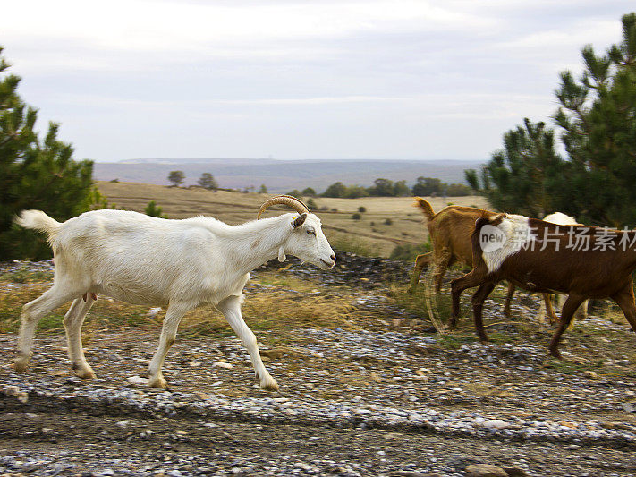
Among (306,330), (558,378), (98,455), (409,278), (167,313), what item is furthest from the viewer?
(409,278)

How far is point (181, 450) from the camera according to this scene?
15.4 feet

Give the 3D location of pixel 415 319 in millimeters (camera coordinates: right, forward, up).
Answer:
(1453, 9378, -1213)

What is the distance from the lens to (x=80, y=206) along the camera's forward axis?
13737 mm

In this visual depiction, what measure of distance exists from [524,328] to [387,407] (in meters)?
4.03

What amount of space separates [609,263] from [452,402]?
292 centimetres

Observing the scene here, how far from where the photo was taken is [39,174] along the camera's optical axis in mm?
13161

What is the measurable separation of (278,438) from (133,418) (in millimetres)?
1277

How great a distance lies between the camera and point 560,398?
6.36 m

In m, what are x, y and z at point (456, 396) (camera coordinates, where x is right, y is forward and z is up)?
(1.39, 6.31, -1.59)

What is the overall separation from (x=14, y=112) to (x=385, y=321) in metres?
9.21

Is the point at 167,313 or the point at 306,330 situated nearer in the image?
the point at 167,313

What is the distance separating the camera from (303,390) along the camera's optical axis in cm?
622

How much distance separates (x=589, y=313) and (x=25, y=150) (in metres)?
11.9

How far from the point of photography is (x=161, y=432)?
5032 mm

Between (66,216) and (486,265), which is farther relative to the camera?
(66,216)

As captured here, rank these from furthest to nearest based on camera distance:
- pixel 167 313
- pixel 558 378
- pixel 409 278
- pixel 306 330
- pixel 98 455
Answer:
1. pixel 409 278
2. pixel 306 330
3. pixel 558 378
4. pixel 167 313
5. pixel 98 455

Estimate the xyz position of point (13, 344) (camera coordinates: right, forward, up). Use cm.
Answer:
(-356, 738, -124)

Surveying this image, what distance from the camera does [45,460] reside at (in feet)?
14.5

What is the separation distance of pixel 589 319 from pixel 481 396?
4.66m

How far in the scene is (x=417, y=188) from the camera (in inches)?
1887

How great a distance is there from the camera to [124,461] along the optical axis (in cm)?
445

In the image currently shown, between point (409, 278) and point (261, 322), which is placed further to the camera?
point (409, 278)
